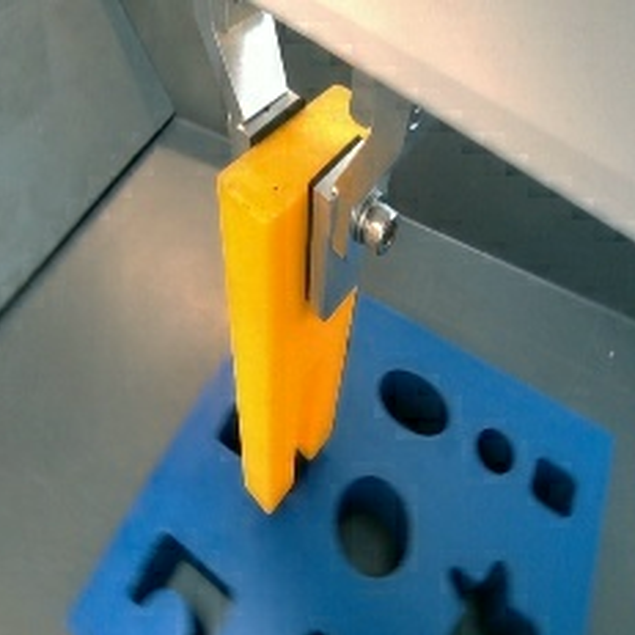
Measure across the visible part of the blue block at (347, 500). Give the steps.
Physical size ≈ 26.3 cm
Opposite edges: (138, 500), (603, 500)
Apparent size = 603 − 138 = 465 px
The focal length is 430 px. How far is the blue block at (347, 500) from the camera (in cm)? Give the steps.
Distance from the camera = focal length × physical size / apparent size = 430 × 26.3 / 465 = 24.3 cm
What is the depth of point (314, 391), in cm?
20.0
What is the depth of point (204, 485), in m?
0.252
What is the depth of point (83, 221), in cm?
42.6
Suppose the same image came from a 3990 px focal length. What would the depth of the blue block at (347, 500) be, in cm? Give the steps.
Distance from the camera = focal length × physical size / apparent size = 3990 × 26.3 / 465 = 225.7 cm
